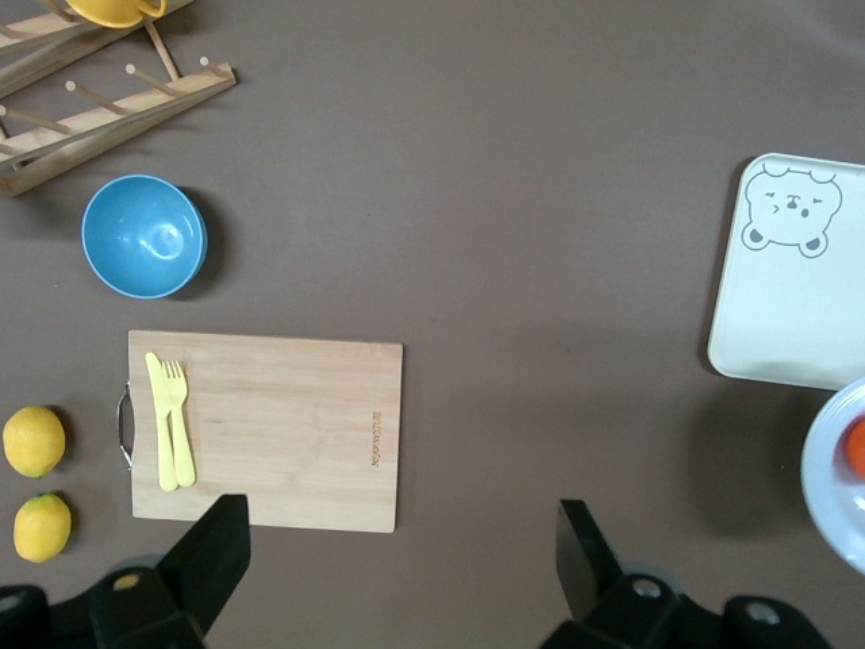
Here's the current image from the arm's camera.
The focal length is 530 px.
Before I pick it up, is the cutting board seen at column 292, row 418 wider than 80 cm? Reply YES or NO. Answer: NO.
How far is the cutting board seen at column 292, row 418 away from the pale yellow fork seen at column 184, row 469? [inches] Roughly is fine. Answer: 6 in.
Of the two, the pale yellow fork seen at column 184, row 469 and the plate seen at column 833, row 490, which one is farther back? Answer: The pale yellow fork.
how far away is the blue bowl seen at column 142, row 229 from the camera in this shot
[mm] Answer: 603 mm.
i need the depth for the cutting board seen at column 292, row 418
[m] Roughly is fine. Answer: 0.64 m.
